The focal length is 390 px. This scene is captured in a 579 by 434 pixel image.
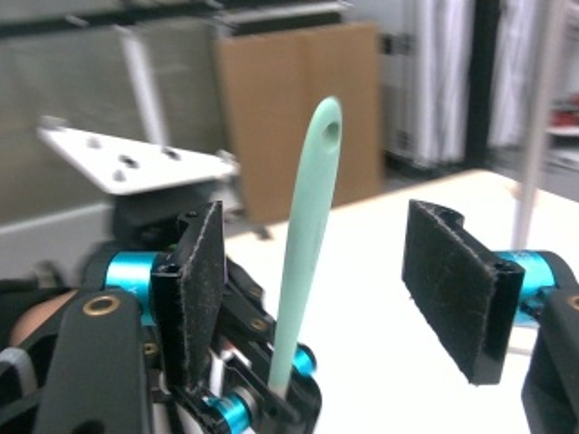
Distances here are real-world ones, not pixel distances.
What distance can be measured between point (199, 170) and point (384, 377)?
24.2cm

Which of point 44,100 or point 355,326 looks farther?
point 44,100

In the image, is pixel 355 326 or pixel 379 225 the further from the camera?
pixel 379 225

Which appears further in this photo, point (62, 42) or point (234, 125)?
point (62, 42)

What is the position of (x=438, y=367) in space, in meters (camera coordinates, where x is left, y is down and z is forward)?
(-0.126, 0.128, 0.337)

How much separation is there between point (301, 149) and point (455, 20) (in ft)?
2.879

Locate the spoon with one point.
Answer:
(308,225)

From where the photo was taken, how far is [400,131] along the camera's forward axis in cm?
223.7

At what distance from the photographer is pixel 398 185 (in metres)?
2.185

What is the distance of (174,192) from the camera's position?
0.663ft

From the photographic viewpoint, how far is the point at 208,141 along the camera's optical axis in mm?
2568

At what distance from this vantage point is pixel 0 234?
2.317 meters

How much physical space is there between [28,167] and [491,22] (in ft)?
7.831

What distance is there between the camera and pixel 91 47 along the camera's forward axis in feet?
7.039

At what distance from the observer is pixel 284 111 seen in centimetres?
179.2

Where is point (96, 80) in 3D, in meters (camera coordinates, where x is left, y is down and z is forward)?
(1.110, -0.786, 2.211)

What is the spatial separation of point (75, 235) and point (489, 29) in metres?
2.173

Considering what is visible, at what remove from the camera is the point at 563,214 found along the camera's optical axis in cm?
54.3
